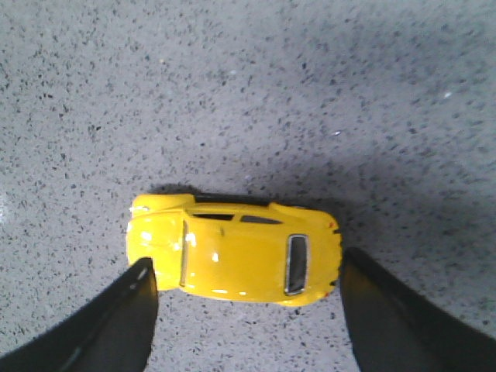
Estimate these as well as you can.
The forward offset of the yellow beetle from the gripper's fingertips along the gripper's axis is 4.6 cm.
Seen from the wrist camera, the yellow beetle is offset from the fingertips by 1.2 cm to the left.
